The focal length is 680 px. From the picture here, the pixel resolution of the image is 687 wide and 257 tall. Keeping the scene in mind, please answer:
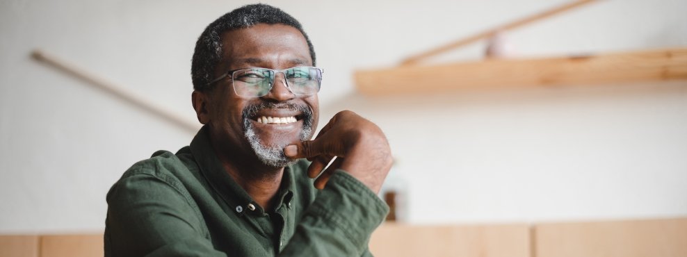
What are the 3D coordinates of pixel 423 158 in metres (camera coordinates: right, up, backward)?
(0.29, -0.11, -2.50)

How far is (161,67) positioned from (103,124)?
310 millimetres

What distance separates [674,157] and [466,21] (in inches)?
33.8

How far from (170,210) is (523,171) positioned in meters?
1.69

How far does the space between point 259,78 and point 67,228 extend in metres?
1.76

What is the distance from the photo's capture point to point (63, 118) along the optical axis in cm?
263

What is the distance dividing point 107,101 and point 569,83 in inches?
67.6

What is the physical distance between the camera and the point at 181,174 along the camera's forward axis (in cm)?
112

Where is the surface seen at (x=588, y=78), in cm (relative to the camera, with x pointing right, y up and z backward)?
(82, 17, -228)

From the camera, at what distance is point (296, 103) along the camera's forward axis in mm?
1211

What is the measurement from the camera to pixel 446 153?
2.49 meters

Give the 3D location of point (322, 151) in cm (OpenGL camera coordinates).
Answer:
(-3, -4, -111)

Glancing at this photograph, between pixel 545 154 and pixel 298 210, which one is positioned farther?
pixel 545 154

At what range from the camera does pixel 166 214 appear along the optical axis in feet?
3.26

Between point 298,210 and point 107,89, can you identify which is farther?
point 107,89

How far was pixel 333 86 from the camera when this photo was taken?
255 cm

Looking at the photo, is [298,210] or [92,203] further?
[92,203]

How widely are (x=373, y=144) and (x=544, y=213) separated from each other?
1.62 metres

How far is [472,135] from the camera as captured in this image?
8.09 ft

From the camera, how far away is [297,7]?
259 centimetres

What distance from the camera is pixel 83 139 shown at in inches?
103
